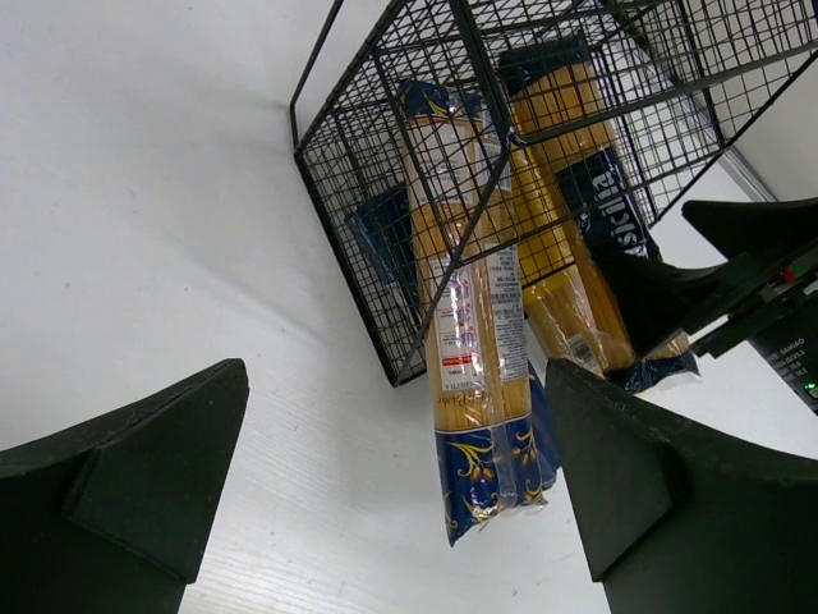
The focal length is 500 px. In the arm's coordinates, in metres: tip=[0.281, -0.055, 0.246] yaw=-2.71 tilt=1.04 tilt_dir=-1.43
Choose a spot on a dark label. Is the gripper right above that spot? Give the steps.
Dark label: at (592, 184)
Spot straight below the gripper: (263, 363)
Offset right in the picture ~ 0.196 m
Offset up in the picture ~ 0.120 m
Picture right, in the arm's axes = (cos(yaw), sin(yaw)) = (cos(-2.71), sin(-2.71)) = (-0.908, -0.418)
Picture up, in the arm's axes = (-sin(yaw), cos(yaw)) = (0.418, -0.908)
Move = offset right * picture right + offset up * picture up = 0.196 * (-0.908, -0.418) + 0.120 * (0.418, -0.908) = (-0.128, -0.191) m
Goal = tip + move = (0.281, -0.055) + (-0.128, -0.191) = (0.153, -0.246) m
Length of the move = sqrt((-0.128)**2 + (-0.191)**2) = 0.230 m
Lined up (within 0.02 m)? 0.230 >= 0.02, so no
